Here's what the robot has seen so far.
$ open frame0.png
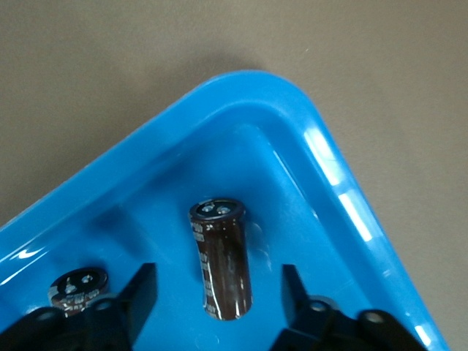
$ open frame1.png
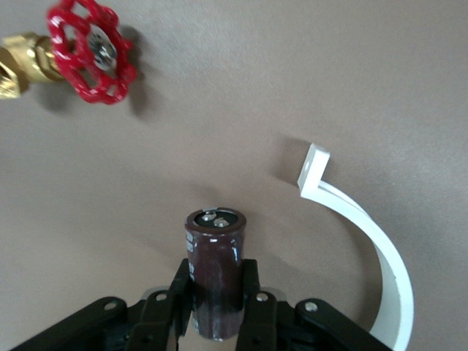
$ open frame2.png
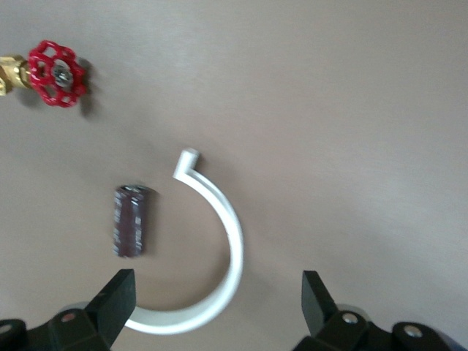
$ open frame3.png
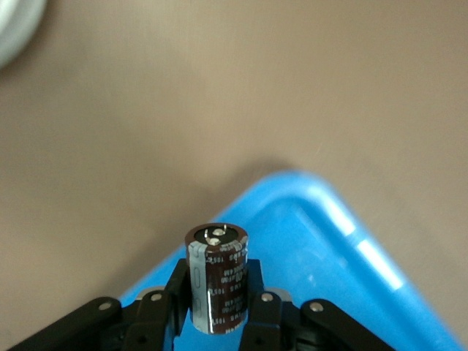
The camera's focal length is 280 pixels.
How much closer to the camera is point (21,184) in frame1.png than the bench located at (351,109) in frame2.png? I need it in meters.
0.053
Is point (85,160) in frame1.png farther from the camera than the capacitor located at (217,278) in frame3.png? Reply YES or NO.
YES
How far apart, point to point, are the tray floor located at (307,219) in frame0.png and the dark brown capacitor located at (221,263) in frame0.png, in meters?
0.058
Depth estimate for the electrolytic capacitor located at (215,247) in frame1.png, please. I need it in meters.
0.130
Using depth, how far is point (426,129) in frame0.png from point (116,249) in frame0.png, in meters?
0.192
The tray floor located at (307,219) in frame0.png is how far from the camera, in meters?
0.168
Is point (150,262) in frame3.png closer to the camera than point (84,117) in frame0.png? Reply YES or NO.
NO
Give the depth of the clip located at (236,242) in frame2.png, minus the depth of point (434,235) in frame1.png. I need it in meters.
0.078
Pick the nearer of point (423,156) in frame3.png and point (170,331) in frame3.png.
point (170,331) in frame3.png
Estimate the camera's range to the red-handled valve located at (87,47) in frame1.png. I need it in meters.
0.127
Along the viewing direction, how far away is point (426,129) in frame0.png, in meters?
0.157
